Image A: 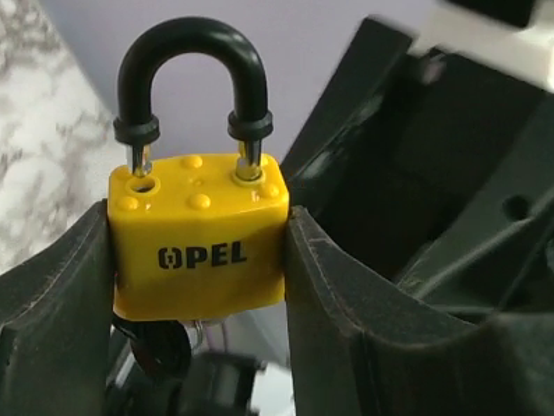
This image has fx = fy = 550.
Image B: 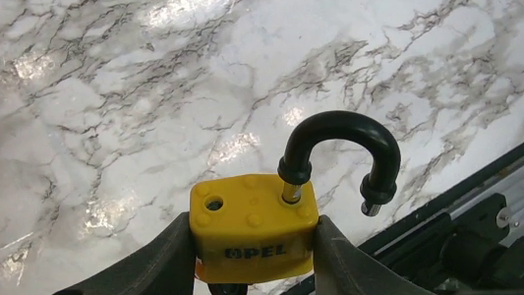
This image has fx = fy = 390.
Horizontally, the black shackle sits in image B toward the right.
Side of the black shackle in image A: left.
